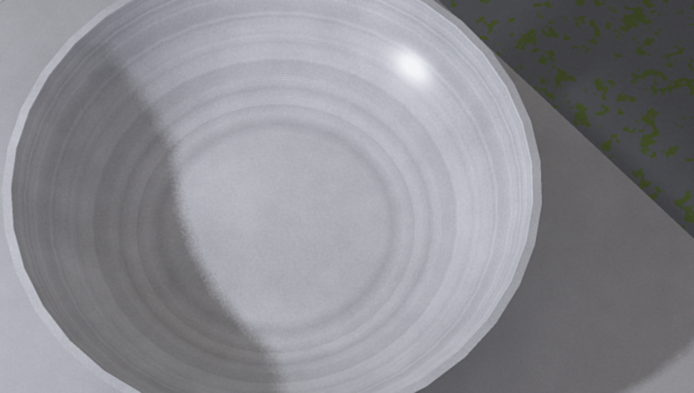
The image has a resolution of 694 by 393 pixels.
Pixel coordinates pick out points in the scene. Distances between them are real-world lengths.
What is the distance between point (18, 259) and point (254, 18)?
13.3cm

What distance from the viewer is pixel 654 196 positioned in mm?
1191

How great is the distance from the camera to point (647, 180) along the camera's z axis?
1.20 metres

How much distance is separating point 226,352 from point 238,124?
0.302ft

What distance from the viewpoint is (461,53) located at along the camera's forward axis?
1.943ft

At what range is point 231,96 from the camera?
616 millimetres

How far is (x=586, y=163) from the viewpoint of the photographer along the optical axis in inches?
24.10

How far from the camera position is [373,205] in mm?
599

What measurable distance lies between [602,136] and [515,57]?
9.1 centimetres

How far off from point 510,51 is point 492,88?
0.67 meters

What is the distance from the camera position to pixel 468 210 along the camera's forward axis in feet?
1.92

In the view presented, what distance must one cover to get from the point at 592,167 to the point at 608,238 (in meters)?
0.03

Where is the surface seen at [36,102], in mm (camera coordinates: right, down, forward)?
(-108, -33, 575)

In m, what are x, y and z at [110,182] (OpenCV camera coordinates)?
(-0.085, -0.005, 0.594)

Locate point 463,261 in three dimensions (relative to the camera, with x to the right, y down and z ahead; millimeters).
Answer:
(41, 23, 575)

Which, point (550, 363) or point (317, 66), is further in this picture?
point (317, 66)

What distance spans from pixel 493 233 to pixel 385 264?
0.04 m

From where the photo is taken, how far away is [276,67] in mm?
617

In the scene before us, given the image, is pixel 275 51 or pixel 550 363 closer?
pixel 550 363

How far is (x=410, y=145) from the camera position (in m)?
0.60
